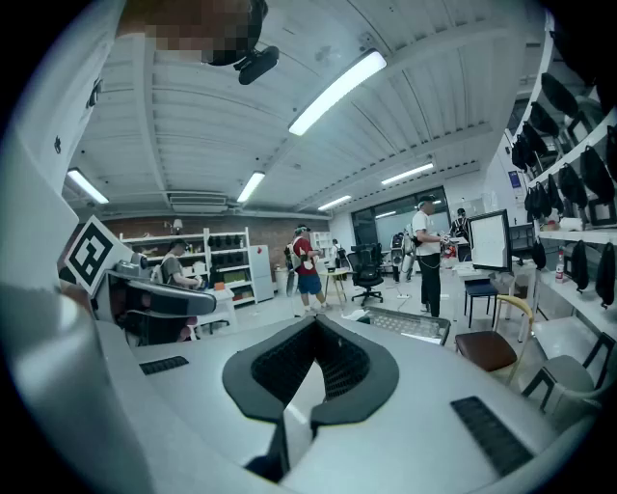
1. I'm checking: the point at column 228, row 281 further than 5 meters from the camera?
no
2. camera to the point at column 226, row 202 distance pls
3.36 meters
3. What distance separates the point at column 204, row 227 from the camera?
3.50 meters
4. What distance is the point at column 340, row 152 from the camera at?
2.48 meters
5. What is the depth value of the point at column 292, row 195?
4.25 meters
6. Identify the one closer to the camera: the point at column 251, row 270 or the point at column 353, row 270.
the point at column 353, row 270
